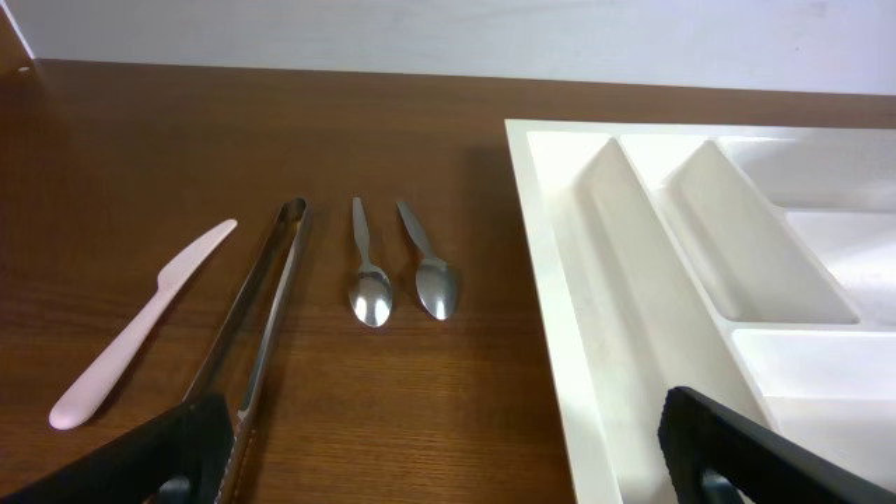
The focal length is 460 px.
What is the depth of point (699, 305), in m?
0.25
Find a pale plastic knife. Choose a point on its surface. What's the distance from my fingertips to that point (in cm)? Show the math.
Where the fingertips would meet: pixel (445, 414), depth ≈ 9.5 cm
Pale plastic knife: pixel (79, 403), depth ≈ 23.7 cm
Forward = object depth - fingertip depth = 23.7 - 9.5 = 14.2 cm
Right of the fingertips ≈ -19.5 cm
Down from the fingertips ≈ 4.6 cm
Distance = √(forward² + right² + down²) = √(14.2² + (-19.5)² + 4.6²) = 24.6 cm
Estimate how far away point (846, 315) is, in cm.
24.8
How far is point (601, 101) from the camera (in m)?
0.54
